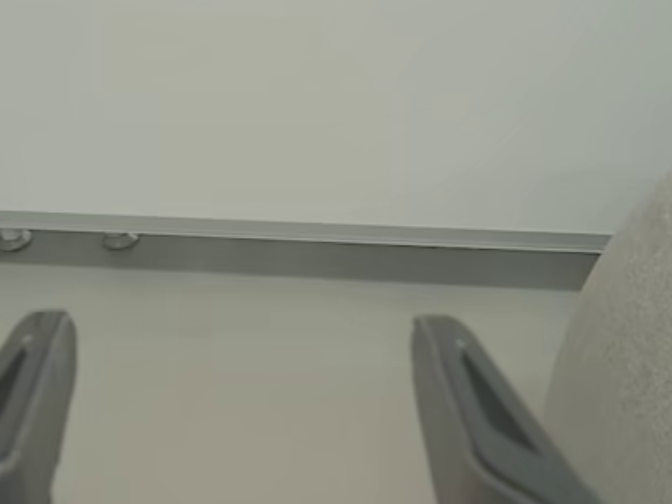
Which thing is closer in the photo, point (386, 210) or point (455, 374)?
point (455, 374)

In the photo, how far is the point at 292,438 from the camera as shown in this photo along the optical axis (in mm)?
658

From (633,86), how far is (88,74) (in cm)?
41.9

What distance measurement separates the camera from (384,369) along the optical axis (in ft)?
2.35

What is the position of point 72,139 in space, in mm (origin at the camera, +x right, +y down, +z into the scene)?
(-225, -96, 701)

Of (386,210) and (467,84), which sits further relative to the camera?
(386,210)

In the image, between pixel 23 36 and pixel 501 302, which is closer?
pixel 23 36

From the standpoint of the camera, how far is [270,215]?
0.75 metres

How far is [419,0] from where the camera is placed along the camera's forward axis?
0.62m

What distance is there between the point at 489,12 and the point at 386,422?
31.8 centimetres

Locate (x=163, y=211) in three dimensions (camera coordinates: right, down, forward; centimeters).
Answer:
(-15.5, -3.6, 74.8)

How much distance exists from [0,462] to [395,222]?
0.67m

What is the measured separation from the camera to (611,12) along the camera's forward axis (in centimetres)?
63.0

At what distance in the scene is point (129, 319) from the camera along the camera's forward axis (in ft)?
2.48

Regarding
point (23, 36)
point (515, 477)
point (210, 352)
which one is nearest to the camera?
point (515, 477)

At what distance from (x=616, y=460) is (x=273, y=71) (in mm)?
405

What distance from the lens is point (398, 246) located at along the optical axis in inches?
30.13

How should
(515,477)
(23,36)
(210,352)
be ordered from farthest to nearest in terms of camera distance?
1. (210,352)
2. (23,36)
3. (515,477)

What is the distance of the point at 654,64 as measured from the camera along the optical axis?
2.145ft

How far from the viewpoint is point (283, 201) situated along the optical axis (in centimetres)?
73.7

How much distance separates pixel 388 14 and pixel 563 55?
132mm

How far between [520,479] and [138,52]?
2.040ft

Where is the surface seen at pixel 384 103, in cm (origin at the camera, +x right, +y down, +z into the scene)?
(3.7, -11.6, 67.6)
